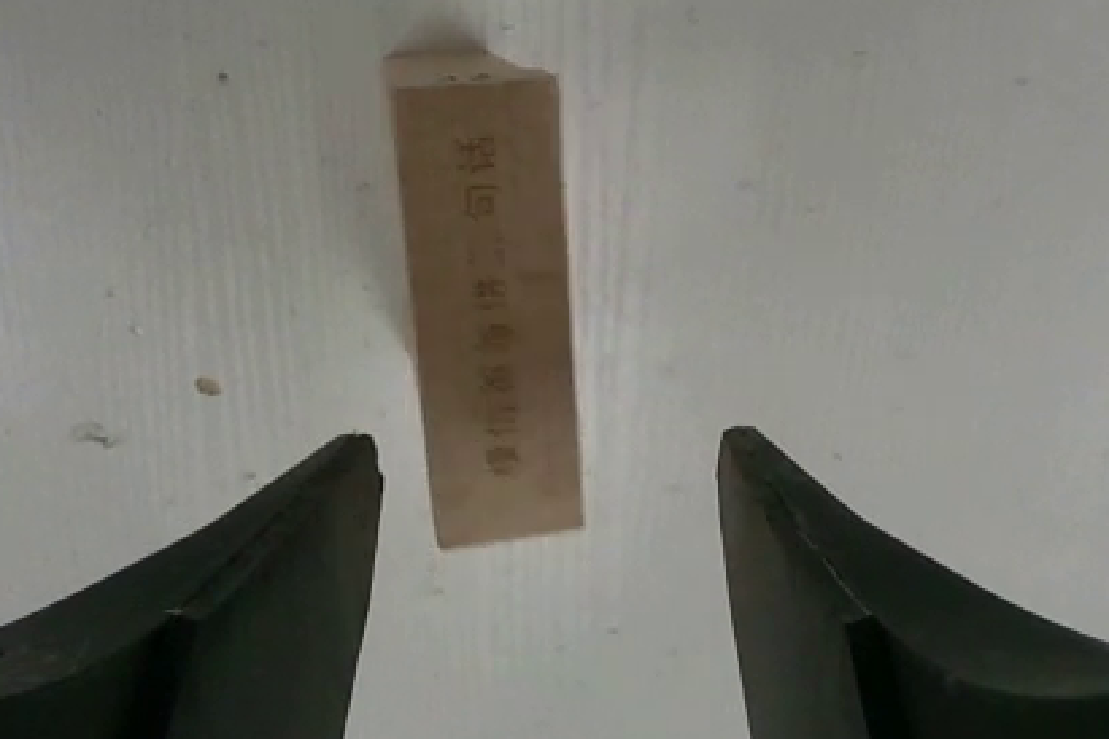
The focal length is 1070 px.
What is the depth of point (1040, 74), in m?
0.27
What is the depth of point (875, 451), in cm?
29.3
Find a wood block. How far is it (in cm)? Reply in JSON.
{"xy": [476, 120], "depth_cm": 16.1}
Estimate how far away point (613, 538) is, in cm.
28.4
